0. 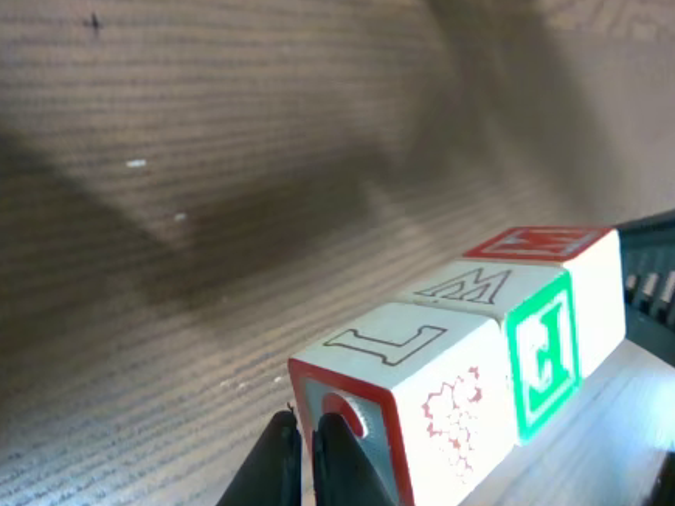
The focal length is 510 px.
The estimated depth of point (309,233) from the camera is 171 mm.
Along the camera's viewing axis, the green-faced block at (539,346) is 108 mm out.
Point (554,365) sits 112 mm from the camera.
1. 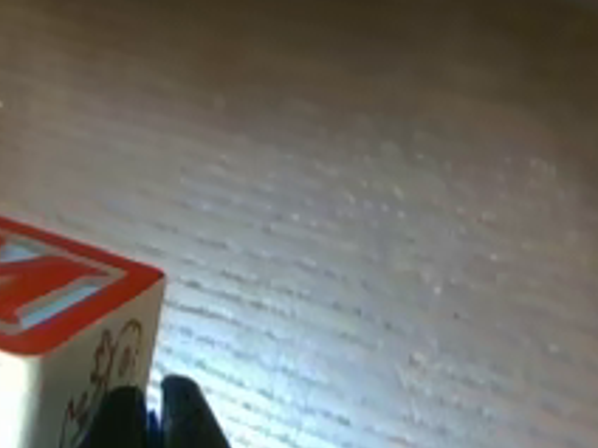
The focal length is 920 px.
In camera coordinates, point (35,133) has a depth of 204 mm.
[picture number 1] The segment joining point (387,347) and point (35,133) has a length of 90 mm.
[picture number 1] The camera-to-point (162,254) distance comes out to 199 mm.
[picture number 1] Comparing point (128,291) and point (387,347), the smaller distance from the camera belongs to point (128,291).
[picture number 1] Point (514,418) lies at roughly 185 mm from the camera.
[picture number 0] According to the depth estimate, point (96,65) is 122 mm from the camera.
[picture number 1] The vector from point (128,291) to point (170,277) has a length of 100 mm.
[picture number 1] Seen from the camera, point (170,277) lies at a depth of 198 mm.
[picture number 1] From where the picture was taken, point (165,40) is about 195 mm away.
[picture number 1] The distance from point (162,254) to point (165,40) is 47 mm.
